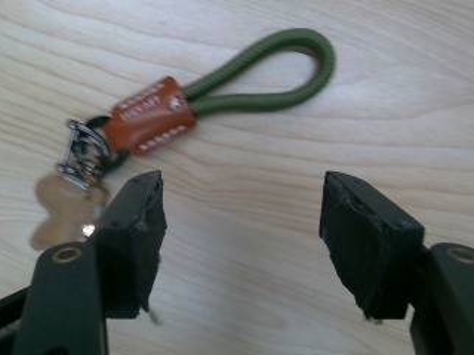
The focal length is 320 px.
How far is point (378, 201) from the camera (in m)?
0.080
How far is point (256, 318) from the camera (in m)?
0.161
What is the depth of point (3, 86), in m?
0.150
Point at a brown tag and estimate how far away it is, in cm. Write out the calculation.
Pixel: (151, 117)
Endpoints: (110, 141), (185, 99)
Size in the image = √((185 - 110)² + (141 - 99)²) = 86 px
Physical size ≈ 3.8 cm
Distance from the camera = focal length · physical size / size in the image = 320 · 3.8 / 86 = 14.1 cm
